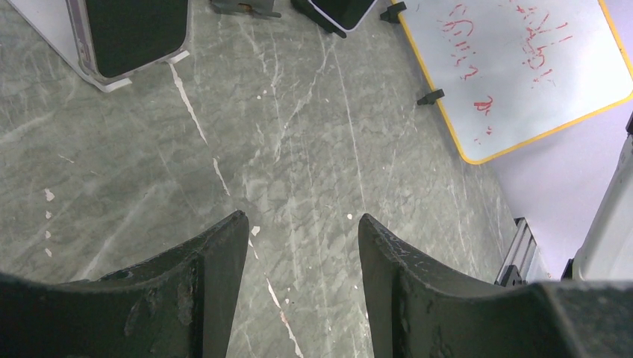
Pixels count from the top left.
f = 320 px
<question>How far are the gripper fingertips from the phone stand at column 51, row 18? Report lengths in cm. Tell me briefly.</question>
<answer>My estimate: 19.8 cm.</answer>
